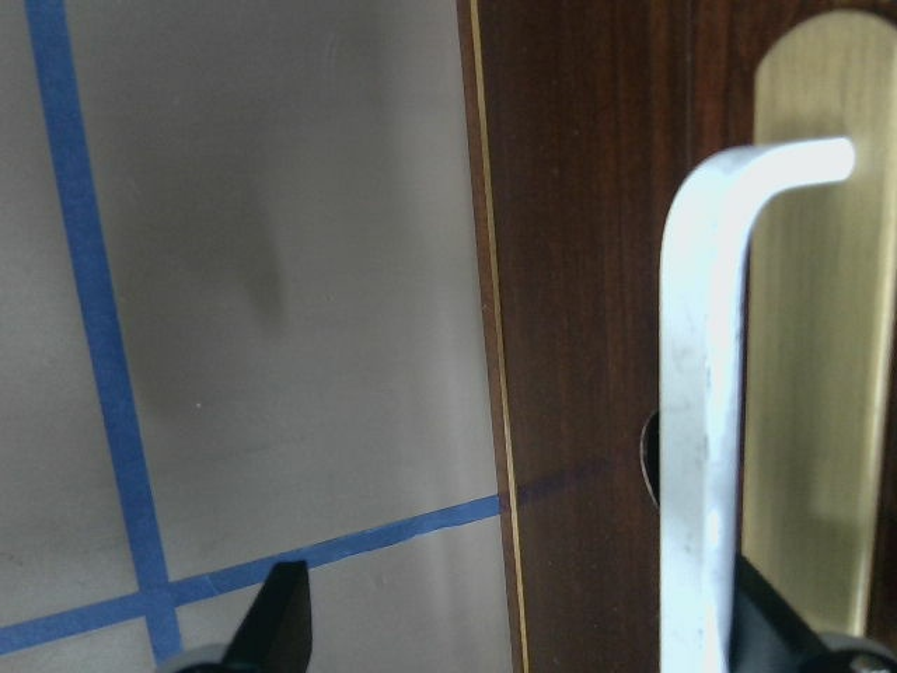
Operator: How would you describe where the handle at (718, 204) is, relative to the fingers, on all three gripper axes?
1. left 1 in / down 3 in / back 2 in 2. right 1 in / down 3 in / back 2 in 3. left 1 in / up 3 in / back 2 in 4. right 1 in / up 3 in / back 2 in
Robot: 4
